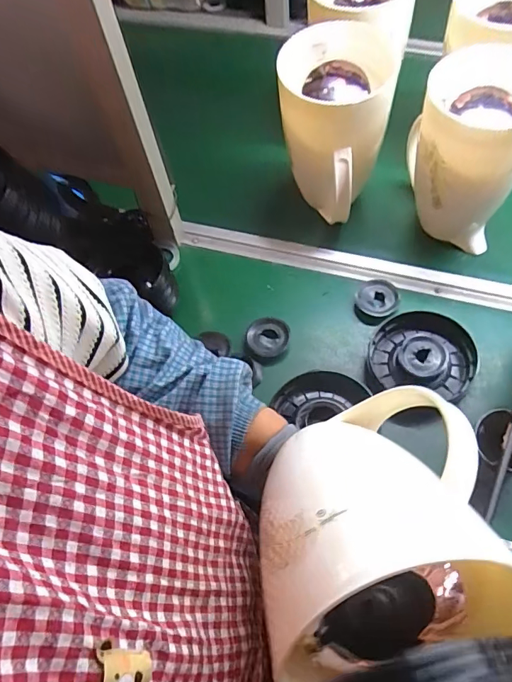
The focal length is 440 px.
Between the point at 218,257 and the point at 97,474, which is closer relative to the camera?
the point at 97,474

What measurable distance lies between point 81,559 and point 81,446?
58 mm

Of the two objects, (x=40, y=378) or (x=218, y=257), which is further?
(x=218, y=257)

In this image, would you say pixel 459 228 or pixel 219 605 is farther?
pixel 459 228

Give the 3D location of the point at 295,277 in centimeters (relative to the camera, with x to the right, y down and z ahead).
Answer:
(6.0, -7.6, 68.4)

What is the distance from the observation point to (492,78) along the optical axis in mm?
592

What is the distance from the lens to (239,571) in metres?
0.293

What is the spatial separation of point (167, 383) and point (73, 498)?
18.0 cm

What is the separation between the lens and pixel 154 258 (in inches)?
26.44

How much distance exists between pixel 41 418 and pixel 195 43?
0.885 metres

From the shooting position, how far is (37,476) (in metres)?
0.200

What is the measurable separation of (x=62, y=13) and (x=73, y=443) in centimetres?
47.4

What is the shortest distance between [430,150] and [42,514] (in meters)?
0.589

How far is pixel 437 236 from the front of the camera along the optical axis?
0.684 m

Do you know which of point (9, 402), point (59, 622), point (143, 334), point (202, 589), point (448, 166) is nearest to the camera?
point (59, 622)

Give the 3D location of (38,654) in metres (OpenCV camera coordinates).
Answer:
(-0.088, 0.127, 0.156)

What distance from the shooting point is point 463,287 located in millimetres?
643

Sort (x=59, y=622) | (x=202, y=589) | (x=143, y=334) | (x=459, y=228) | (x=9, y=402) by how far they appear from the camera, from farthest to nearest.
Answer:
(x=459, y=228) → (x=143, y=334) → (x=202, y=589) → (x=9, y=402) → (x=59, y=622)

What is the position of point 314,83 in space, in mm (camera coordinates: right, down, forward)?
(75, -295, 629)

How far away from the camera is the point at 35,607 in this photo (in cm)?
16.0

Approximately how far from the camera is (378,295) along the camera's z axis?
640 millimetres

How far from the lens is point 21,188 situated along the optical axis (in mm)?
582

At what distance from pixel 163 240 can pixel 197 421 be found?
470 mm
